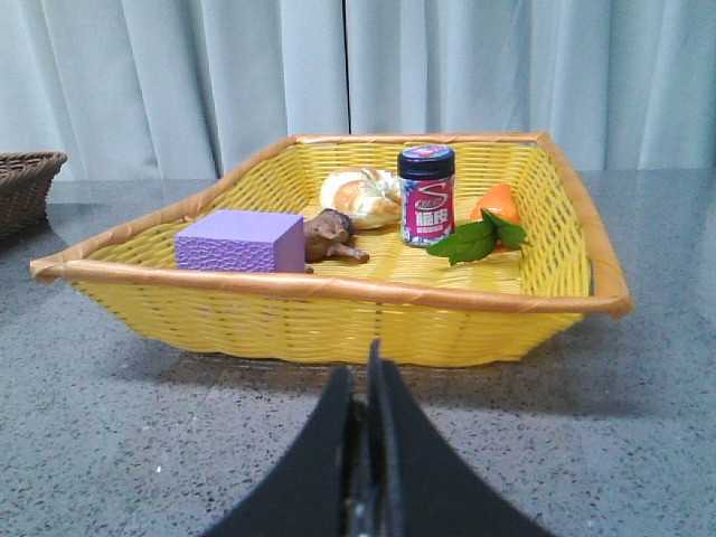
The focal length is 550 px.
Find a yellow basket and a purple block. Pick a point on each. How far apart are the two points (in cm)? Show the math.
Yellow basket: pixel (439, 313), depth ≈ 25.0 cm
Purple block: pixel (247, 241), depth ≈ 30.7 cm
Difference in the image plane ≈ 10.4 cm
Depth difference = 30.7 - 25.0 = 5.7 cm
Straight-line distance = sqrt(difference in the image plane^2 + depth difference^2) = sqrt(10.4^2 + 5.7^2) = 11.9 cm
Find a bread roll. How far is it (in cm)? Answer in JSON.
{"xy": [364, 192], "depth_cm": 49.4}
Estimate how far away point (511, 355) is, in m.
0.28
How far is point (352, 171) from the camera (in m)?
0.52
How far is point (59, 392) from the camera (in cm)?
30.9
